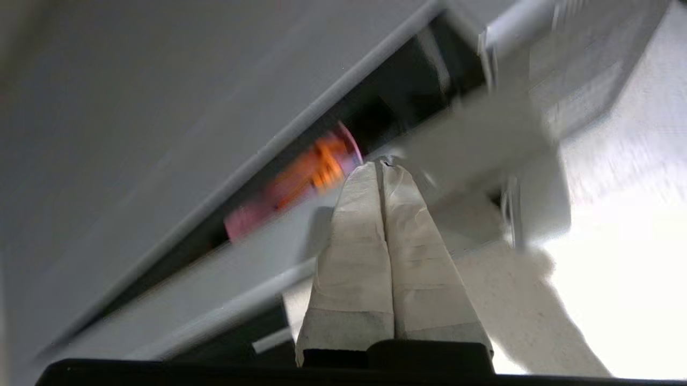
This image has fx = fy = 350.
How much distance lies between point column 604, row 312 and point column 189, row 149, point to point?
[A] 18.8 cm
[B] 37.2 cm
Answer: B
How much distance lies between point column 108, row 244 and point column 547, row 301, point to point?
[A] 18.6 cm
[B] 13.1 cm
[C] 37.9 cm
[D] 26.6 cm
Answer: C
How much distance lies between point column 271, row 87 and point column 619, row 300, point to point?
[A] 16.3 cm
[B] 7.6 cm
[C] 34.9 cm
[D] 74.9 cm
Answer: C
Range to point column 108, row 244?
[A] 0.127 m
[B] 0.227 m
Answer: B
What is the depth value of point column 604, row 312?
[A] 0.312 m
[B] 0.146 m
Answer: A
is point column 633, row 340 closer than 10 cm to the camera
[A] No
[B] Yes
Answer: A
